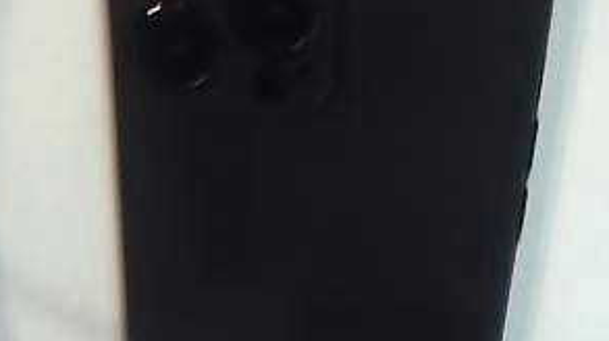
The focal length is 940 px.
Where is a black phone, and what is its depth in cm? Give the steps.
Location: (331, 21)
Endpoints: (121, 190), (515, 239)
Size in pixels = sqrt((515 - 121)^2 + (239 - 190)^2) = 397 px
Real size ≈ 7.7 cm
Distance from the camera = focal length * real size / size in pixels = 940 * 7.7 / 397 = 18.2 cm
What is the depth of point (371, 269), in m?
0.186
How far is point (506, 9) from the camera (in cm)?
16.0
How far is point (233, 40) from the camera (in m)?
0.171
